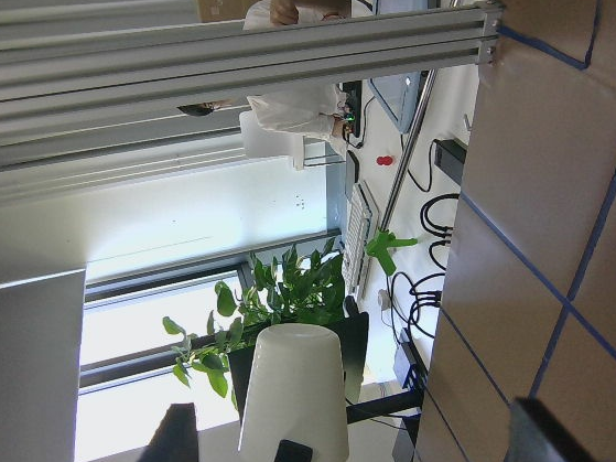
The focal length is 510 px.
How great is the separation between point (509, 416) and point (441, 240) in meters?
0.307

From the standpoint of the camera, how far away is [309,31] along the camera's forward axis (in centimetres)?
52.4

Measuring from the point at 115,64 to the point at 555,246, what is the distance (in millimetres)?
504

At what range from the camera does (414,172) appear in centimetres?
105.2

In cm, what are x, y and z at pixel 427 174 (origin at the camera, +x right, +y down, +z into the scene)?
(23.1, -10.9, 98.5)

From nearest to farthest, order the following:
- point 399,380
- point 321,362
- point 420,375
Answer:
point 321,362, point 420,375, point 399,380

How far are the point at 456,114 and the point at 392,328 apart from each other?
689 millimetres

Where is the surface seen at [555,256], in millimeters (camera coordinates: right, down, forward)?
(282, 29, 575)

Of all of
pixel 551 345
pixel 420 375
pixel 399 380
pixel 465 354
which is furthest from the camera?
pixel 399 380

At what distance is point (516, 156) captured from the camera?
0.605m

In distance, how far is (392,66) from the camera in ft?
1.844

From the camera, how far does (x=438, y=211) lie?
3.136 ft

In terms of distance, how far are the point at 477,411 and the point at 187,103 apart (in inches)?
26.79

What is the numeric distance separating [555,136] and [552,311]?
20.9 centimetres

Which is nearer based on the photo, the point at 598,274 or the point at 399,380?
the point at 598,274

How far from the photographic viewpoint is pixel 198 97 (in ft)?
1.726

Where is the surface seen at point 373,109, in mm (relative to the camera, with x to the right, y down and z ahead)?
(153, -286, 1197)

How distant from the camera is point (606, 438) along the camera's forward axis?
559 mm

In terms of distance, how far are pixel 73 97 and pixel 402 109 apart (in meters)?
0.640

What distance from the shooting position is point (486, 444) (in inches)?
33.43

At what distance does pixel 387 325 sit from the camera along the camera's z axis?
141.2cm

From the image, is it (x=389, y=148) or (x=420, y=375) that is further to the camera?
(x=420, y=375)
